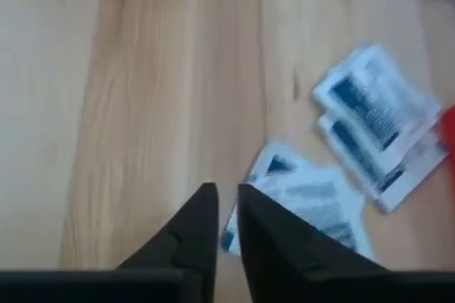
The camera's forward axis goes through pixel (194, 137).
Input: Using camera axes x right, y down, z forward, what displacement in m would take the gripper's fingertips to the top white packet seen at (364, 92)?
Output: (0.073, -0.040, 0.064)
